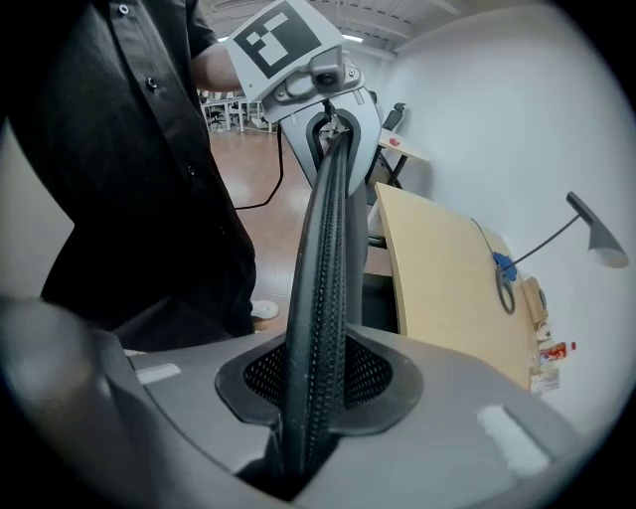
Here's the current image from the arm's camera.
| sensor-to-point at (393, 119) distance | 2.006 m |
| distance to the point at (436, 310) minus distance to the point at (299, 138) | 0.156 m |
| the point at (304, 112) depth | 0.119 m |
| the point at (276, 114) depth | 0.121 m |
